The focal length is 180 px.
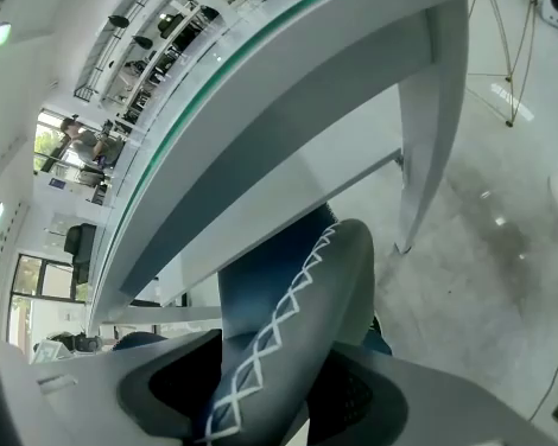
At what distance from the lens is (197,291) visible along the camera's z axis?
4.155 ft

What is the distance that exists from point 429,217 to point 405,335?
0.46m

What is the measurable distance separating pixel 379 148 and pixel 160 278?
0.62 metres

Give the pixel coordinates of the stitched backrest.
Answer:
(292, 306)

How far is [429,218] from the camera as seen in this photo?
61.1 cm

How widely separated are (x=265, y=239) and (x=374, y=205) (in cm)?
64.3

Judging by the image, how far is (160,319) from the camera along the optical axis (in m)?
0.41

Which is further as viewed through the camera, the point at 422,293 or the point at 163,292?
the point at 422,293

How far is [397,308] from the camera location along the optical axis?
22.62 inches

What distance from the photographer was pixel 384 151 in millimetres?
215

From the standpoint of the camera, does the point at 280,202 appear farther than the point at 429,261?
No

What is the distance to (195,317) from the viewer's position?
50.6cm

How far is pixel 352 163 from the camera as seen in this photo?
9.31 inches

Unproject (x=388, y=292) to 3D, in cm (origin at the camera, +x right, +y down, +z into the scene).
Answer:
(43.4, 25.7, 61.3)

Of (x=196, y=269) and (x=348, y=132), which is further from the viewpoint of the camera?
(x=196, y=269)

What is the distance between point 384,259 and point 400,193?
0.29 metres

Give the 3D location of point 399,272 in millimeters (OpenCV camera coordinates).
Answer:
(473, 177, 617)

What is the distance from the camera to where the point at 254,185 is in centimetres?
33.0
